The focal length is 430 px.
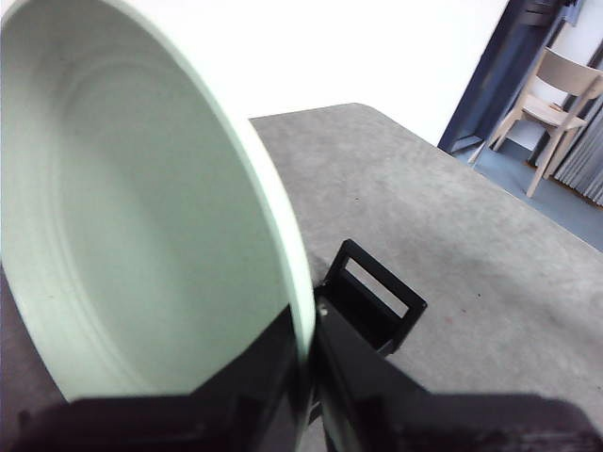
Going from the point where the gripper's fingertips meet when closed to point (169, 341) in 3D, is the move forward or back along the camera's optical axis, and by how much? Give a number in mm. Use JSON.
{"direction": "forward", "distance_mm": 50}

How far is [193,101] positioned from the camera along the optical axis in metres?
0.133

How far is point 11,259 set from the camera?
7.96 inches

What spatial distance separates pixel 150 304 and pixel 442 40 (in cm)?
126.8

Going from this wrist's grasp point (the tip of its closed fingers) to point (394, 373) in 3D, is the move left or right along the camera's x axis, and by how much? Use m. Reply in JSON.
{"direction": "right", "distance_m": 0.017}

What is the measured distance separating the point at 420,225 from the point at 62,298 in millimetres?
607

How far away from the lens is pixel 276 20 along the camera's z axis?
0.761 meters

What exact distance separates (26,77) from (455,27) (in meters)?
1.300

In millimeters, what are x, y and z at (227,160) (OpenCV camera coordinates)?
(-25, -21, 134)

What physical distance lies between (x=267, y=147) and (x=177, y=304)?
0.637 m

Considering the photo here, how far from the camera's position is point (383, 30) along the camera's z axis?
3.308 feet

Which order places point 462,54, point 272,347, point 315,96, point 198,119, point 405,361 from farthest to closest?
point 462,54 → point 315,96 → point 405,361 → point 198,119 → point 272,347

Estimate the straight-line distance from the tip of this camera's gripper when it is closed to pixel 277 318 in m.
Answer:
0.021

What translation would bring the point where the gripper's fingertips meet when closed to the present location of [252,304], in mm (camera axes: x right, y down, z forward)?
(-19, 0, 16)

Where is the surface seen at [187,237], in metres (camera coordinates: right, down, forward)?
(-0.045, 0.004, 0.160)

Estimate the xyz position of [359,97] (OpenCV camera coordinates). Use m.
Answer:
(0.130, -0.333, 1.104)

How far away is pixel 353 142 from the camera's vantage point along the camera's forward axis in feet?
2.965

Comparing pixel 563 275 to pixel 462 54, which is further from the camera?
pixel 462 54

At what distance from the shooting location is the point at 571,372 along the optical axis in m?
0.558

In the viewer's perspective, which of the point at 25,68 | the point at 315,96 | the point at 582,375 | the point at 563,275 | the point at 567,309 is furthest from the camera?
the point at 315,96

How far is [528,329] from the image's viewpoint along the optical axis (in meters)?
0.599

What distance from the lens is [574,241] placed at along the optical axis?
838mm

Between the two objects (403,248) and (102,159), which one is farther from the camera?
(403,248)

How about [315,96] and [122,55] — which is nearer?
[122,55]

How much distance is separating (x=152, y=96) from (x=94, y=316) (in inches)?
4.66

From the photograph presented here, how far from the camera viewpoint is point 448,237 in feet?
2.373

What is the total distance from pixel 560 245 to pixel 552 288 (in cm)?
15.8
